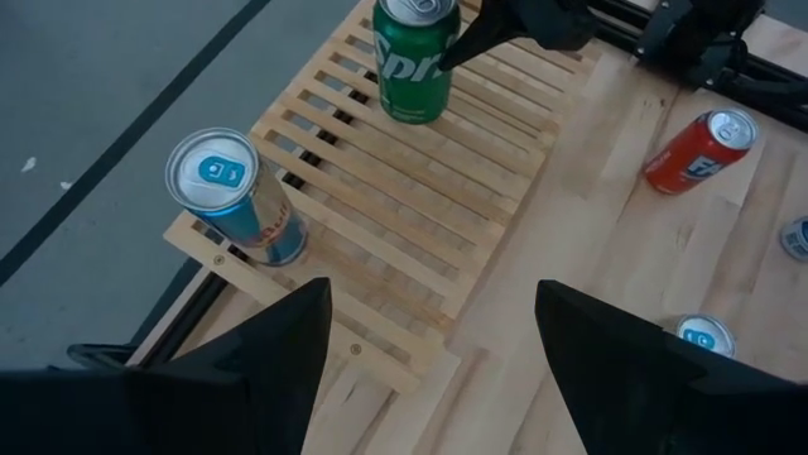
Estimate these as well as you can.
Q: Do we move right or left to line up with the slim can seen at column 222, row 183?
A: Left.
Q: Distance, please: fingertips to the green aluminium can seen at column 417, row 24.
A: Approx. 23 centimetres.
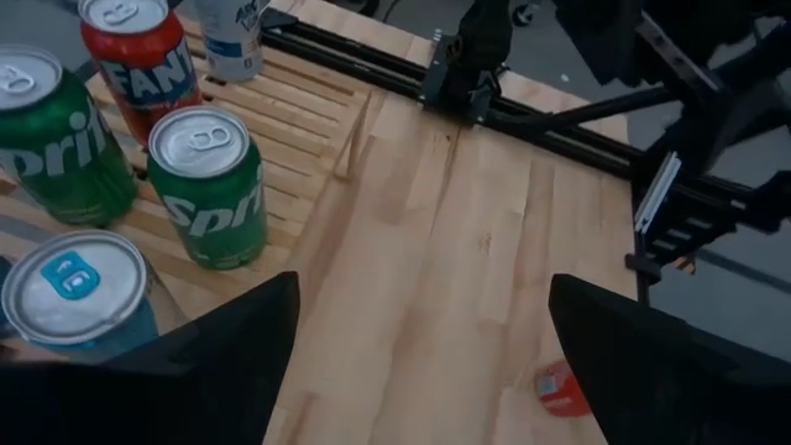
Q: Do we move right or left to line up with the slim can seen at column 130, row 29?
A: Left.
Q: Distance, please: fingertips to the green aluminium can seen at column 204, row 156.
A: Approx. 18 centimetres.
